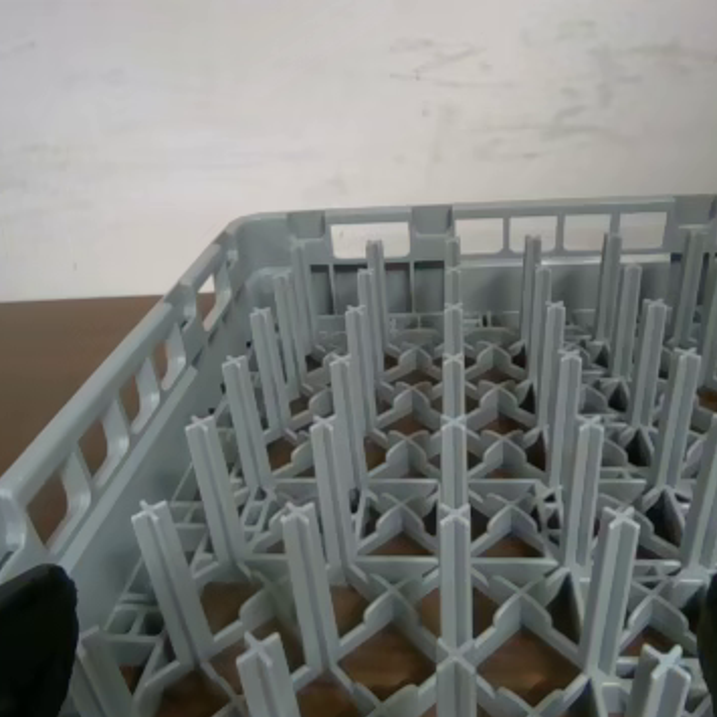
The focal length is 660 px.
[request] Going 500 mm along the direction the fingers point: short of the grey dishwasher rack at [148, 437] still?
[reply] nope
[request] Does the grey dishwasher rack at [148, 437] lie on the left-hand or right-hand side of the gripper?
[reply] Left.
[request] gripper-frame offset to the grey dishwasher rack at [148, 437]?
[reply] Left: 123 mm, then down: 105 mm, then forward: 219 mm.
